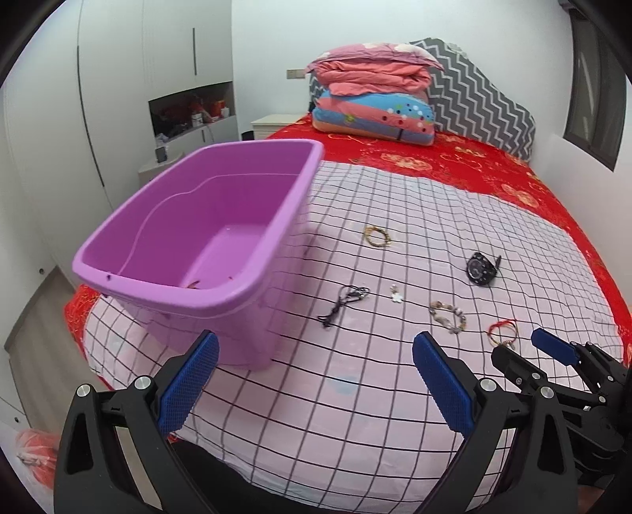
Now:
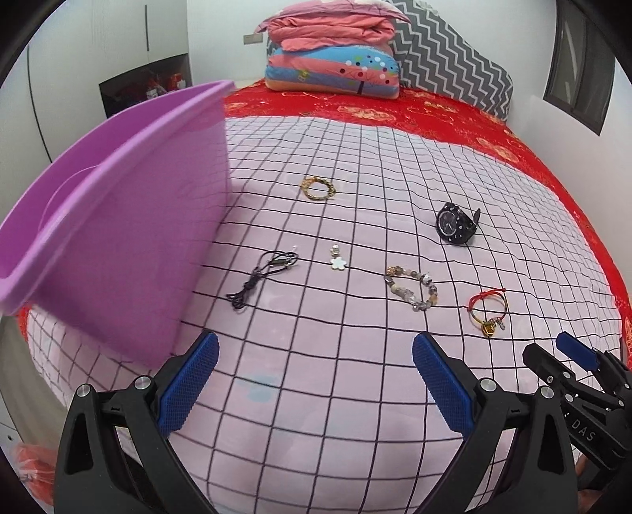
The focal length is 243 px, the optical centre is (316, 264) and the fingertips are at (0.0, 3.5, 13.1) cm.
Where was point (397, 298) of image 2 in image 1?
[438, 324]
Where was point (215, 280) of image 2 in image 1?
[305, 305]
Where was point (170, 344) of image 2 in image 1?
[271, 352]
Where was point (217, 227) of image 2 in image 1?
[301, 262]
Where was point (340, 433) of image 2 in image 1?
[400, 415]
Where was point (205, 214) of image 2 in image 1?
[294, 251]
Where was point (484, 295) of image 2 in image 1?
[500, 324]
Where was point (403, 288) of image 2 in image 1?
[442, 317]
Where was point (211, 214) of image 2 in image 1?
[297, 252]
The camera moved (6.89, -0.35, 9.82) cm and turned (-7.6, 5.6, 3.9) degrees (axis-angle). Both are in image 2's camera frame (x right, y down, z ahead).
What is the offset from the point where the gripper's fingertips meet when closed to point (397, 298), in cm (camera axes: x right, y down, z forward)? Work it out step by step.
In image 1: (438, 324)
Lens distortion: too large to triangulate
Estimated depth ≈ 26.6 cm
Right of the camera ≈ 9.3 cm
Down from the camera ≈ 3.9 cm
From the fingertips = (right, down, depth) - fingertips = (9.3, 3.9, 26.6) - (0.0, 3.5, 13.1) = (9.3, 0.4, 13.5) cm
Between the fingers? no
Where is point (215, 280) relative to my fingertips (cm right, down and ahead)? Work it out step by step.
In image 1: (305, 305)
Lens distortion: too large to triangulate
Estimated depth ≈ 26.6 cm
Right of the camera ≈ -11.9 cm
Down from the camera ≈ 1.9 cm
From the fingertips = (right, down, depth) - fingertips = (-11.9, 1.9, 26.6) - (0.0, 3.5, 13.1) = (-11.9, -1.6, 13.5) cm
Between the fingers? no
